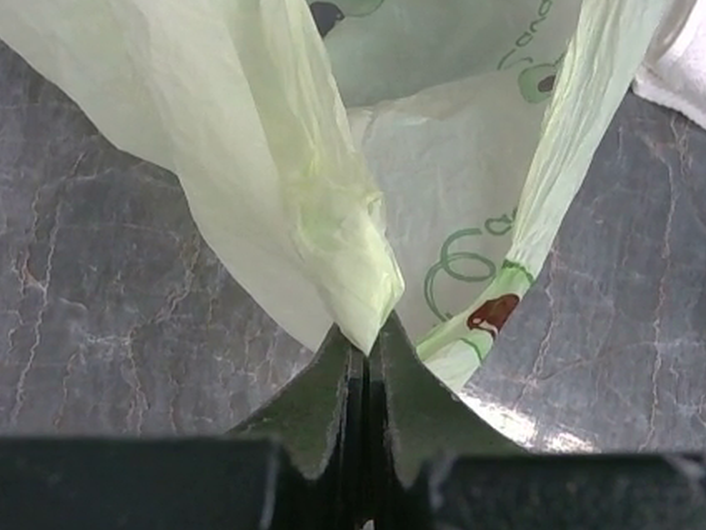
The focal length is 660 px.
Input: please estimate depth for point 693,257
Tell me briefly.
Output: 14.7 in from the camera.
Input: please estimate depth for point 54,167
Tell me briefly.
Output: 12.1 in from the camera.
Input: please estimate depth for point 180,330
Tell me briefly.
Output: 12.0 in from the camera.
Input: please estimate depth for point 35,230
Tell me briefly.
Output: 11.8 in from the camera.
Input: please estimate depth for point 653,235
Tell me briefly.
Output: 14.6 in from the camera.
Input: please estimate depth for point 487,27
Tell me briefly.
Output: 14.0 in from the camera.
